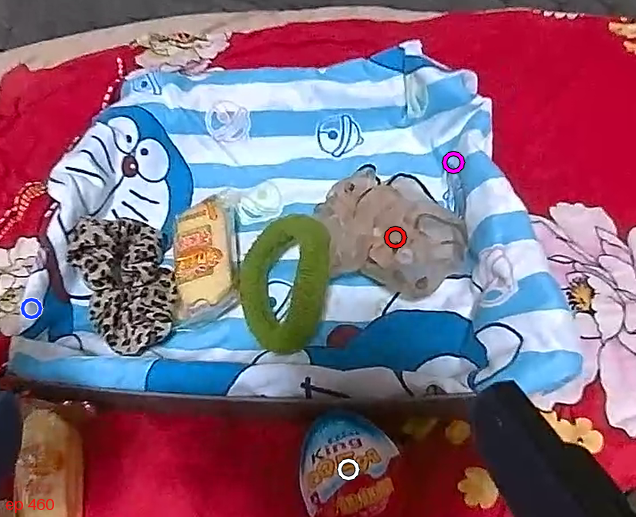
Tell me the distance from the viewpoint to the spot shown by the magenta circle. 34.9 centimeters.
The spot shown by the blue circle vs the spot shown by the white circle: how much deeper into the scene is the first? 8.6 centimeters.
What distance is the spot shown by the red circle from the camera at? 31.2 centimeters.
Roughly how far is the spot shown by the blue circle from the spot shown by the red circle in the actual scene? 24.2 centimeters.
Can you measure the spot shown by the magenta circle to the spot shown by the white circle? 20.5 centimeters.
